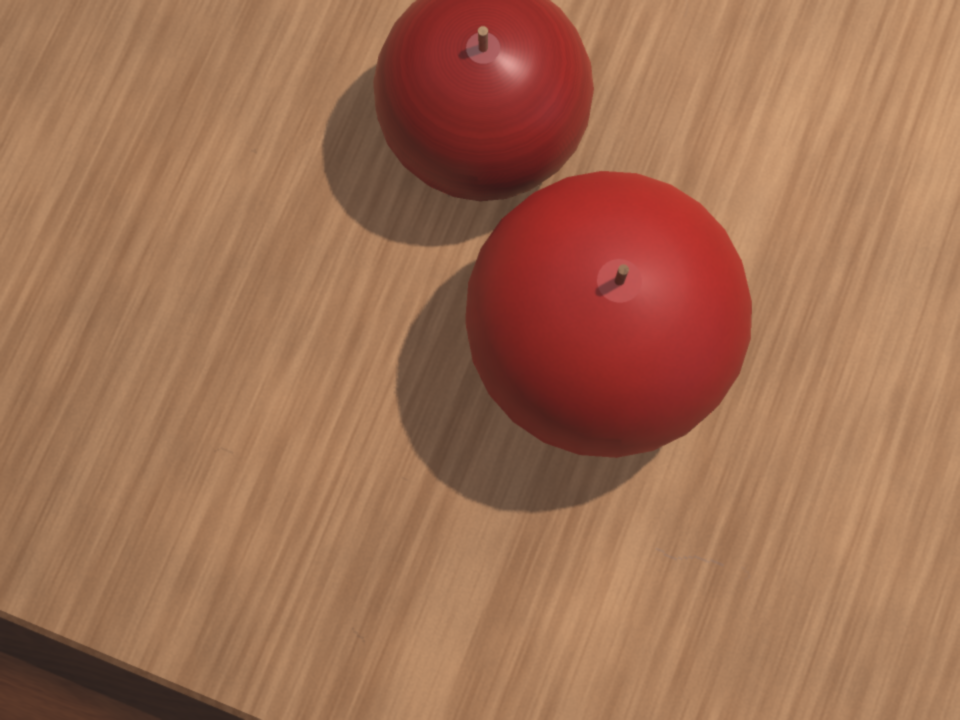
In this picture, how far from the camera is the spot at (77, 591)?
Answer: about 39 cm
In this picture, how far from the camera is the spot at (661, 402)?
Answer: about 34 cm
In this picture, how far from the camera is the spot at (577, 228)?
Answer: about 34 cm
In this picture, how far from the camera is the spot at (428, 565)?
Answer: about 39 cm
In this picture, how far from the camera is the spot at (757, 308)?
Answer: about 40 cm
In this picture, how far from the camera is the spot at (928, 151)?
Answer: about 41 cm
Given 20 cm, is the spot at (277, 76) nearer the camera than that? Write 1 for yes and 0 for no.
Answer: 0
